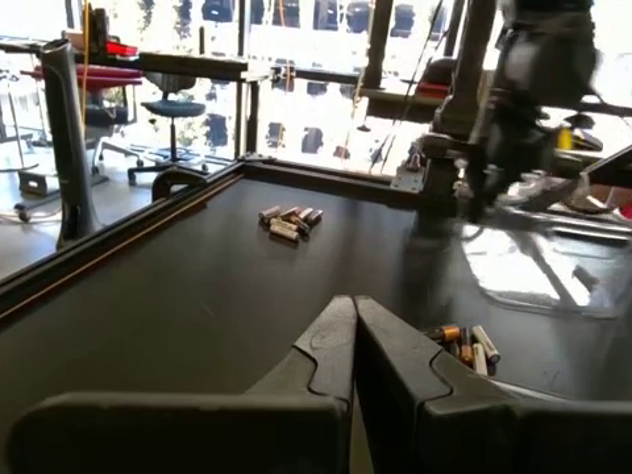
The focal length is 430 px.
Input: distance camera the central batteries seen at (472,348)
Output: 0.373 m
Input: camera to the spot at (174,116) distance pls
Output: 3.215 m
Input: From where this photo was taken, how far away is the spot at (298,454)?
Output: 0.035 m
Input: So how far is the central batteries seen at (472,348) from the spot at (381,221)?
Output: 0.309 m
